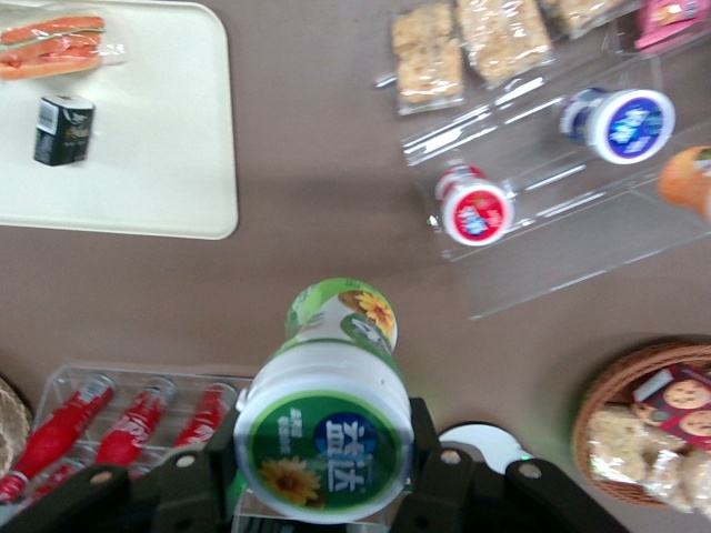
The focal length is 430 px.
Input: how far away is the bottle located at x=329, y=428 from the camera in this shot
No need to be exact. If something is missing from the image, reply "missing".
Output: 12 cm
